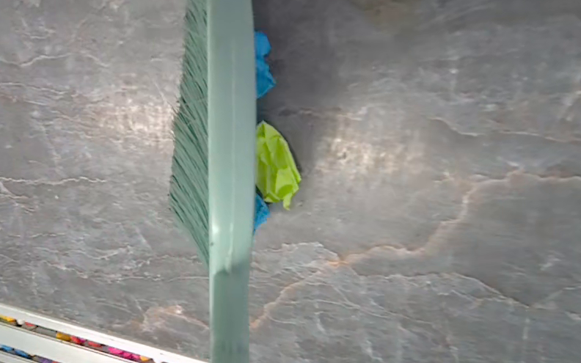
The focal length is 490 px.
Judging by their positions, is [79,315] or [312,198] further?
[79,315]

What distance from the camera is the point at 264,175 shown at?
0.202 metres

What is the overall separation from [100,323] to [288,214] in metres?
0.149

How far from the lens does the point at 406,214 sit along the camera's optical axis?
0.693 feet

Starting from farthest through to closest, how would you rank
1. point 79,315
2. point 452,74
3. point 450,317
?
point 79,315, point 450,317, point 452,74

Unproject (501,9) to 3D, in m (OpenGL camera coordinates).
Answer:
(0.066, 0.050, -0.173)

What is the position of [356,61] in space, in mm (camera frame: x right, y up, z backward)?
(22, 40, -189)

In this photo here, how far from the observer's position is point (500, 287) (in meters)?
0.216

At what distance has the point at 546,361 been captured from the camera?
22.8 centimetres

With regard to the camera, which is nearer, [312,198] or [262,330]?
[312,198]

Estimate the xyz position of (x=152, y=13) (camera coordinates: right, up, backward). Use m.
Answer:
(-0.055, 0.061, -0.196)

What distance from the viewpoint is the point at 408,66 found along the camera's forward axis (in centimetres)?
18.6

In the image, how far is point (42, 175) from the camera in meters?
0.244

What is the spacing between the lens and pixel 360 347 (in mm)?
248

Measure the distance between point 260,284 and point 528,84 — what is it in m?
0.137

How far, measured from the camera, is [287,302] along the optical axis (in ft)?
0.806

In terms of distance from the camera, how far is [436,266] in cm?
21.9

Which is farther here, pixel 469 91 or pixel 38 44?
pixel 38 44

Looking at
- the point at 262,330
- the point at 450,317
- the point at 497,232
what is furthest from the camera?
the point at 262,330

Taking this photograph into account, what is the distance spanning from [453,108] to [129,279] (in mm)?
182

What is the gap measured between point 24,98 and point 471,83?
0.636 feet

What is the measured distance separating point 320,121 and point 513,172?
0.073 meters

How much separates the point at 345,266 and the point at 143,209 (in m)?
0.102
